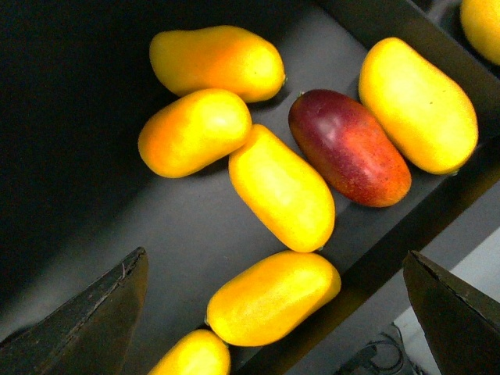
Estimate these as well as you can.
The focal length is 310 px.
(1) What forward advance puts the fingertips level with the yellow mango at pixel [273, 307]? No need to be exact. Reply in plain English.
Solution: 4 inches more.
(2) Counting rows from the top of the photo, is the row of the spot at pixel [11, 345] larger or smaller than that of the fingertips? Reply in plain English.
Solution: The row number is larger for the spot at pixel [11, 345].
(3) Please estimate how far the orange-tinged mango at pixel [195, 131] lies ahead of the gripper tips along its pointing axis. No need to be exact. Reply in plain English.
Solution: About 6 inches, forward only.
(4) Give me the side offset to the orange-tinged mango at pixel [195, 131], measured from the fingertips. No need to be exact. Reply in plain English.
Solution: My estimate is 2 inches left.
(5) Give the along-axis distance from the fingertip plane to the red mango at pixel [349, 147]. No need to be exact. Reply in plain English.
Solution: Estimated 5 inches.
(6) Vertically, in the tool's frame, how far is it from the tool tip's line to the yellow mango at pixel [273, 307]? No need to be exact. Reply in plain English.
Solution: Looks like 5 inches down.
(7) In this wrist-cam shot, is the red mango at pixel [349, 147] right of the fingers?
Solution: Yes
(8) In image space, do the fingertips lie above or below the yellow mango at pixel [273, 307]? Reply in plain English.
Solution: The fingertips appear above the yellow mango at pixel [273, 307] in the photo.
